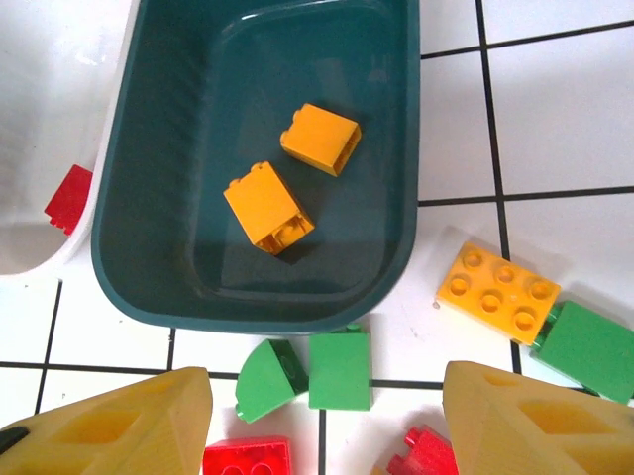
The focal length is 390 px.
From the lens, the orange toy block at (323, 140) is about 234 mm away.
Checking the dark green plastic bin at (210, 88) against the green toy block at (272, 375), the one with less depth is the green toy block.
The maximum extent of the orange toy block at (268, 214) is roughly 47 mm.
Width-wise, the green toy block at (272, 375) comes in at 37 mm.
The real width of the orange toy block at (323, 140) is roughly 41 mm.
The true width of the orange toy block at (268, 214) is 32 mm.
